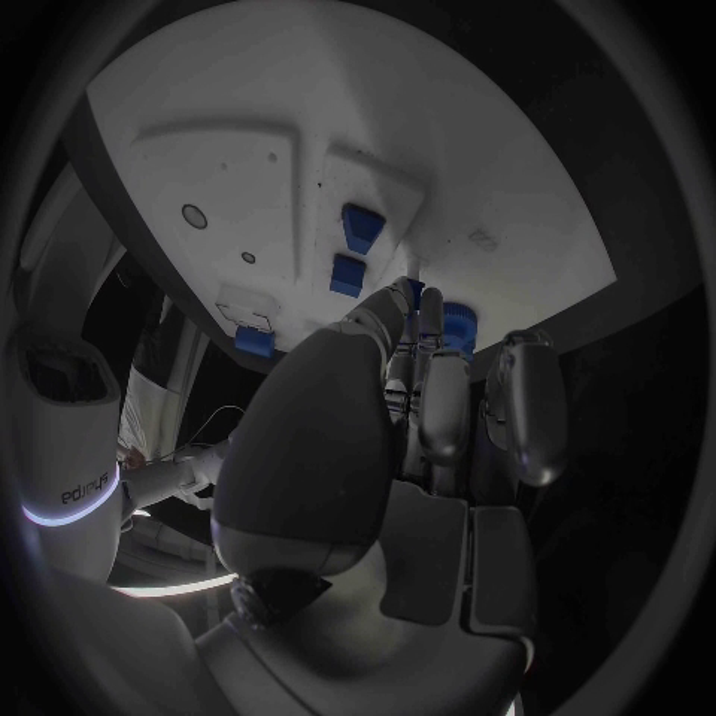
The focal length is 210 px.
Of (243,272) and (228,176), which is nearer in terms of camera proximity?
(228,176)

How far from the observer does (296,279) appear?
170mm

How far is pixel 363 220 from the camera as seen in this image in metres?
0.099

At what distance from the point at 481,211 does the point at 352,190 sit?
72mm

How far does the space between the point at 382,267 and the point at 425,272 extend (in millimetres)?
35

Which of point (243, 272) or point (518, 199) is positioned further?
point (243, 272)

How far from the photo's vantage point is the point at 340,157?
0.258 ft

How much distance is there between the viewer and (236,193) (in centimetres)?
9.3

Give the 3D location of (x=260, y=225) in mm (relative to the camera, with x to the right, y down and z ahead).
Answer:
(-69, -72, 116)

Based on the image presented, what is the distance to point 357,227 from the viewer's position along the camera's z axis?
0.320 feet

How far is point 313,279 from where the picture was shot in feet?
0.534

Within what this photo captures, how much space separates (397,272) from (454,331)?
0.232ft

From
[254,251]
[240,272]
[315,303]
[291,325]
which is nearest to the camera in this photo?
[254,251]

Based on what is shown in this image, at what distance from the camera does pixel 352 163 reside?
80mm

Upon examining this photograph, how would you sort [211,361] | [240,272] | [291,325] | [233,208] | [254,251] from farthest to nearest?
[211,361] > [291,325] > [240,272] > [254,251] > [233,208]

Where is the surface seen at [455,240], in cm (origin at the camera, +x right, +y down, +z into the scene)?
(6.0, -6.1, 11.5)

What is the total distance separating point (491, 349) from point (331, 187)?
23.9 cm

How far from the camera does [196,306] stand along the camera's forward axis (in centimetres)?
27.6

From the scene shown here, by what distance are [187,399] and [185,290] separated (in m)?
1.592

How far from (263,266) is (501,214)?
0.175m

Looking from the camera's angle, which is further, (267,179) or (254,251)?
(254,251)

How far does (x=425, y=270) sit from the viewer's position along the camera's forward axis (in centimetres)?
14.5

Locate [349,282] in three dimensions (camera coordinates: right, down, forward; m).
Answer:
(-0.009, -0.041, 0.132)
